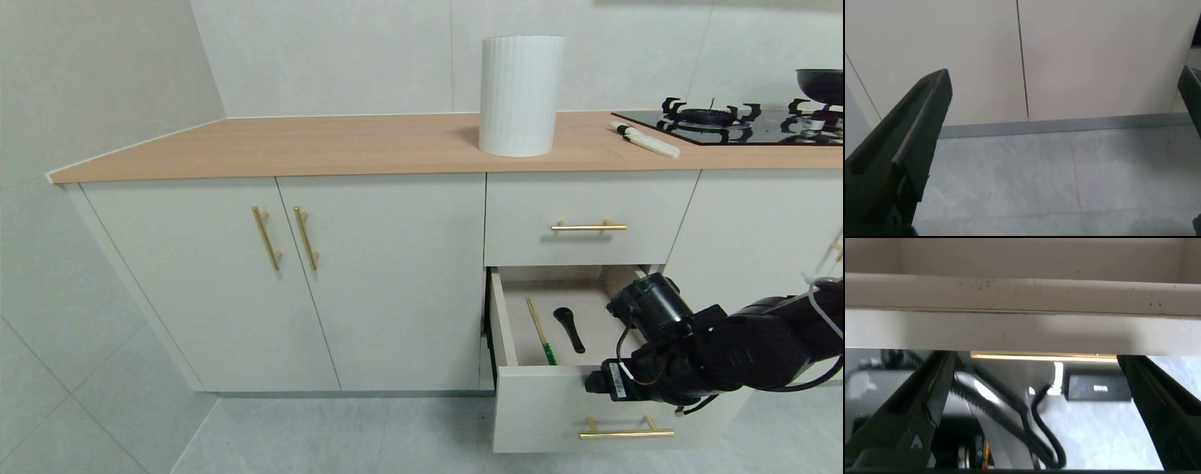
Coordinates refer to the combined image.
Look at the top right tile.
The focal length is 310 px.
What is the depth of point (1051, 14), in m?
0.69
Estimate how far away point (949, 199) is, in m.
0.87
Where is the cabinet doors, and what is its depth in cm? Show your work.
Pixel: (1102, 13)
Edge pixels: (1020, 19), (1197, 19)
Size in the image = 1197 − 1020 = 177 px
True size ≈ 41.5 cm
Depth = focal length × true size ÷ size in the image = 310 × 41.5 ÷ 177 = 72.7 cm
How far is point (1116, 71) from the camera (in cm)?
81.7
